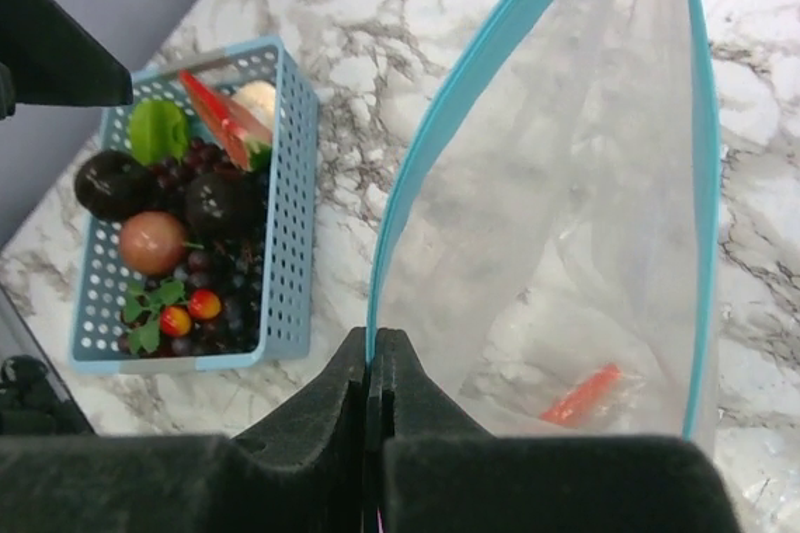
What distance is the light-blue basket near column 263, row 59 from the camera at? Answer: about 51.1 centimetres
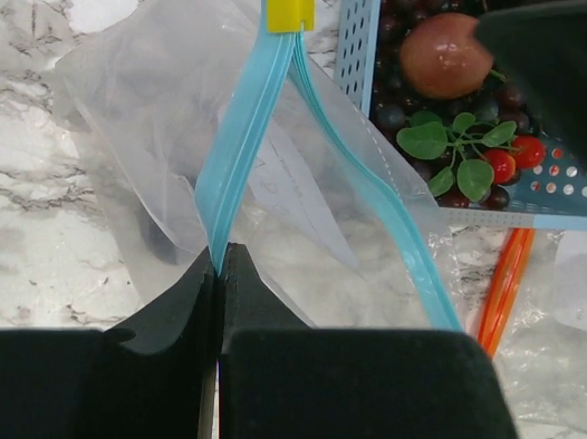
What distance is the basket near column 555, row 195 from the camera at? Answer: about 36.6 centimetres
